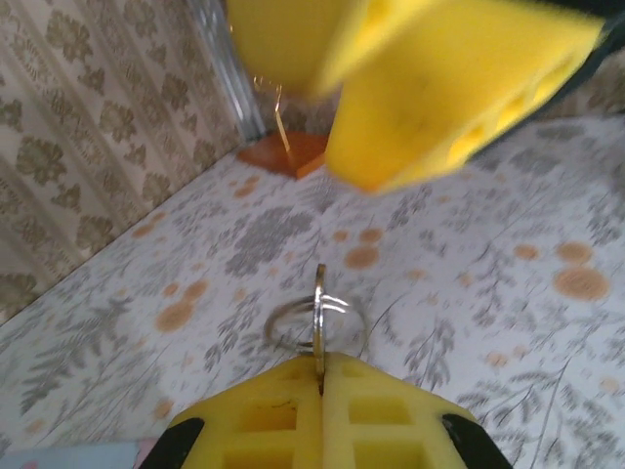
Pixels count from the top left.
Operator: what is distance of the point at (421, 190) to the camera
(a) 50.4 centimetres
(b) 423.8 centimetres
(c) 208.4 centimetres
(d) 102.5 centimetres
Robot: (a) 50.4 centimetres
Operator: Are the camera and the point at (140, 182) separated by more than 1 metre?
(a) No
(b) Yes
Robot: (a) No
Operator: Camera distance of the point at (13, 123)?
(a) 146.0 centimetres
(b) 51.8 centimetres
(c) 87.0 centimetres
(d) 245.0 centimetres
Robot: (b) 51.8 centimetres
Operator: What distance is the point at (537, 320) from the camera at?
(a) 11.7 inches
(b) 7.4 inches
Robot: (a) 11.7 inches
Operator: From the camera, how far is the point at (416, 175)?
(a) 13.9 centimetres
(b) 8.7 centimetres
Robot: (b) 8.7 centimetres
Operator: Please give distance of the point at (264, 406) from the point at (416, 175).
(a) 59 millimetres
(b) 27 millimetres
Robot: (a) 59 millimetres
